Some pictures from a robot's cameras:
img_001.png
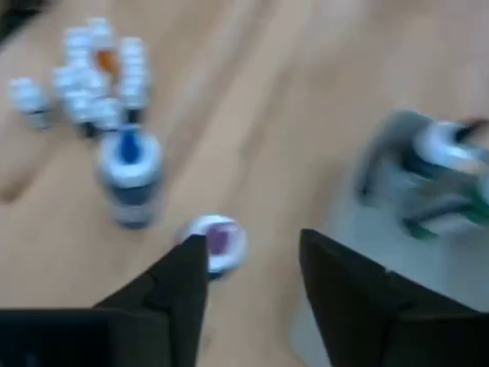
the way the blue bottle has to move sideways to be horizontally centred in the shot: right.
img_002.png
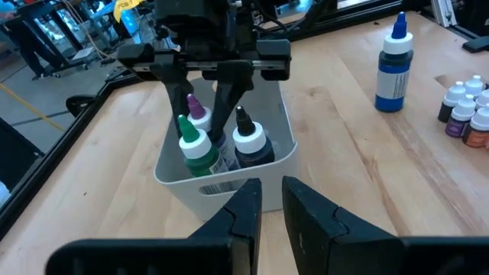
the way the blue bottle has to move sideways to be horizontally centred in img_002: left.
